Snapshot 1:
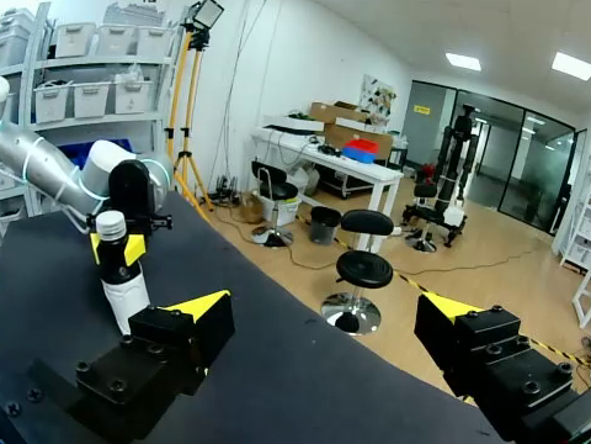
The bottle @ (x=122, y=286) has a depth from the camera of 0.27 metres.
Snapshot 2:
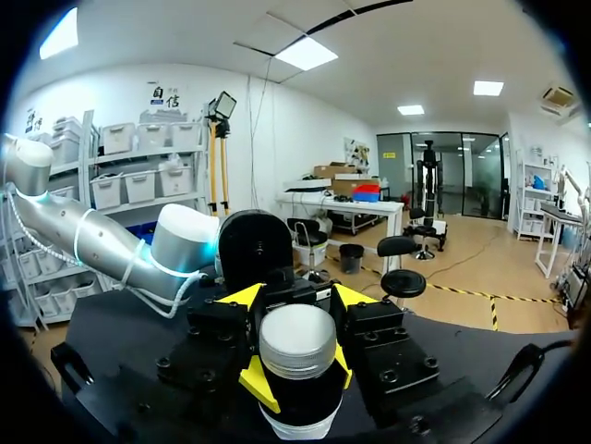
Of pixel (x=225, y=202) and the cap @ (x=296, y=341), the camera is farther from pixel (x=225, y=202).
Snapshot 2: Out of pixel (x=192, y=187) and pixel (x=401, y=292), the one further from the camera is pixel (x=192, y=187).
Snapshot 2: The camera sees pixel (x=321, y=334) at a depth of 0.08 metres.
